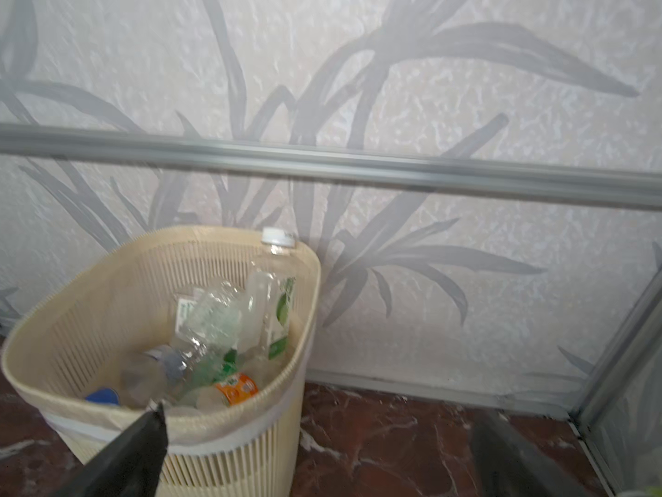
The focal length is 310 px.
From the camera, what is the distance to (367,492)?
1.439ft

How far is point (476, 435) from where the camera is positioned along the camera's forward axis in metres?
0.096

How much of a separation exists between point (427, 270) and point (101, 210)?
543 mm

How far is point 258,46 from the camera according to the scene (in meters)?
0.376

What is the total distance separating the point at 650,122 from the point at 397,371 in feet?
1.598

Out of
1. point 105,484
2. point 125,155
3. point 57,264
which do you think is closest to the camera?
point 105,484

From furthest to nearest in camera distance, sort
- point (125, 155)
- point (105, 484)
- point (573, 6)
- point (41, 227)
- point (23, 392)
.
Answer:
point (41, 227), point (125, 155), point (573, 6), point (23, 392), point (105, 484)

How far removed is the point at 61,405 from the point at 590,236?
0.602 metres

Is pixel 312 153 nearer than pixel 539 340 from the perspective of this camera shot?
Yes

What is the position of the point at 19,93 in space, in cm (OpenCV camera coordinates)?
(-44.7, -20.8, 42.3)

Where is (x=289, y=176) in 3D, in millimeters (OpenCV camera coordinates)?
(-62, -97, 451)

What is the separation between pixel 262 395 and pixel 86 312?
0.235 m

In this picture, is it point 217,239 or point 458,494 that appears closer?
point 217,239

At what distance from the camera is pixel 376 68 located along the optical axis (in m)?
0.377

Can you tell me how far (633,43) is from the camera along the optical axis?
1.141 ft

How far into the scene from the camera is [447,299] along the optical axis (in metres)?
0.524

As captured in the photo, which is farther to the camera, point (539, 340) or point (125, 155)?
point (539, 340)

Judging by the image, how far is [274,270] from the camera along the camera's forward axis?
0.416m

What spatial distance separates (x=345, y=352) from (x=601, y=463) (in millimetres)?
423

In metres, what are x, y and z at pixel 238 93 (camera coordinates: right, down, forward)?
(-0.122, -0.190, 0.403)

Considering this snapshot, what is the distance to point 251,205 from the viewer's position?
47.8 cm

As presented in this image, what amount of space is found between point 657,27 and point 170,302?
2.086 feet

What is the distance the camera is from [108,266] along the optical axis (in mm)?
339
